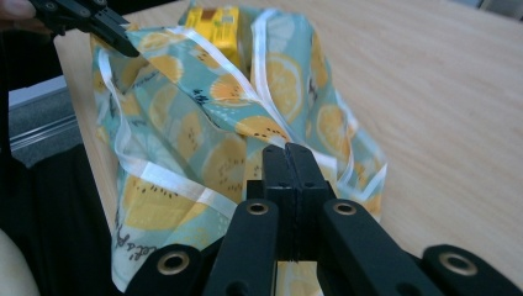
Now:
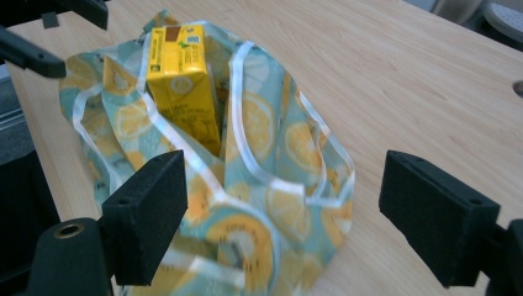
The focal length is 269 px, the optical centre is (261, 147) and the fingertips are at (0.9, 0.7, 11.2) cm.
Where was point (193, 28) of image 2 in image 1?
[228, 9]
